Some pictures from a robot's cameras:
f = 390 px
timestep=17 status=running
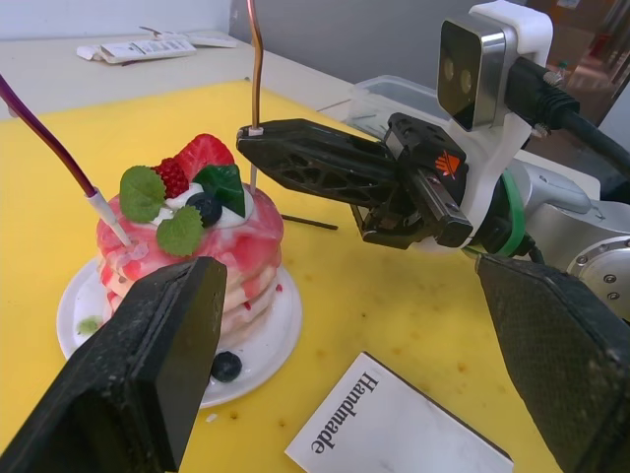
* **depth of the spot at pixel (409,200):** 18.3 cm
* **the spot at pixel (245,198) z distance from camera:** 17.1 cm
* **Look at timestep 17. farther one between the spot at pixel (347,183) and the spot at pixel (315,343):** the spot at pixel (315,343)
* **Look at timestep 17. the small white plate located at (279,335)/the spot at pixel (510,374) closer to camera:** the spot at pixel (510,374)
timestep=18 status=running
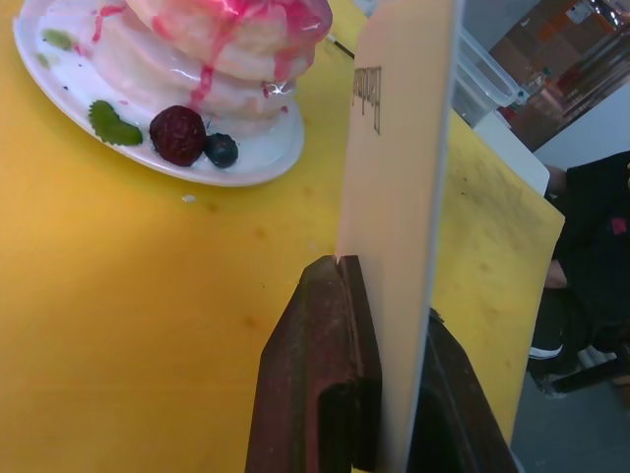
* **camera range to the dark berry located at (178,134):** 13.0 cm
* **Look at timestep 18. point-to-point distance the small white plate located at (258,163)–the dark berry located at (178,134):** 3.9 cm
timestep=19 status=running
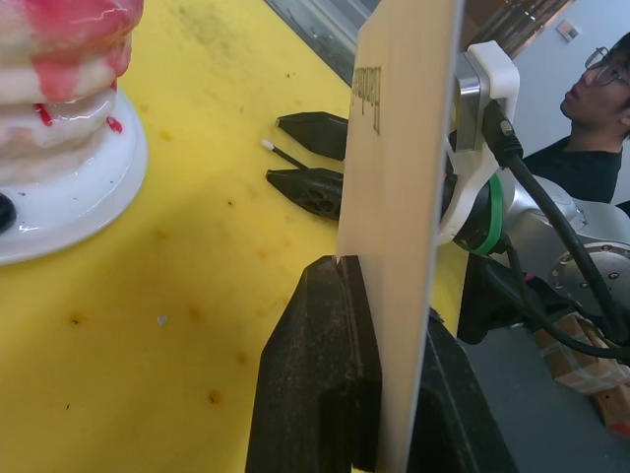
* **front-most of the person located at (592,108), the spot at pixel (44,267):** the spot at pixel (44,267)
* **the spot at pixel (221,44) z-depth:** 26.1 cm
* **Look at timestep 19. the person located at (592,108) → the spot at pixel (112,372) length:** 109.0 cm
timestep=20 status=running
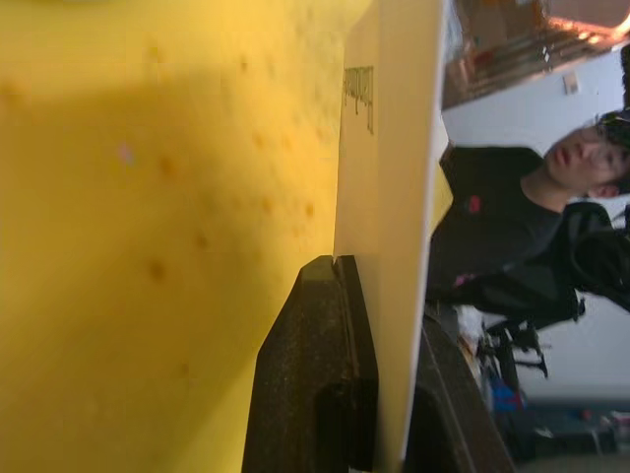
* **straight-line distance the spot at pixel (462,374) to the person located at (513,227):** 97.8 cm
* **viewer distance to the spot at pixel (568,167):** 89.2 cm
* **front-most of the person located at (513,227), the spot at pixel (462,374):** the spot at pixel (462,374)
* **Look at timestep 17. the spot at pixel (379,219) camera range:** 19.3 cm
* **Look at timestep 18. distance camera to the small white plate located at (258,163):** 16.1 cm
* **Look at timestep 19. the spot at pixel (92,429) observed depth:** 9.7 cm
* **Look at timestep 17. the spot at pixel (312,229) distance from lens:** 28.6 cm
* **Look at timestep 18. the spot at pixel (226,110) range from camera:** 14.3 cm
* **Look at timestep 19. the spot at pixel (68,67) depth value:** 9.5 cm
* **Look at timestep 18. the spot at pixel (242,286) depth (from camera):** 13.7 cm
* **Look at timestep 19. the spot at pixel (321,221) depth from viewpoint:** 20.9 cm
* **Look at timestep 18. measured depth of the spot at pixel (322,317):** 6.6 cm
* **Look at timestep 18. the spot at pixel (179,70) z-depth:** 13.0 cm
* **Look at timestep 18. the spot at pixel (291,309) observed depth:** 7.0 cm
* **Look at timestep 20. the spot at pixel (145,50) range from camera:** 10.5 cm
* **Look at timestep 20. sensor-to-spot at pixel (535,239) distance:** 94.1 cm
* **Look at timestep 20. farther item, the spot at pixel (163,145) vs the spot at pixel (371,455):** the spot at pixel (163,145)
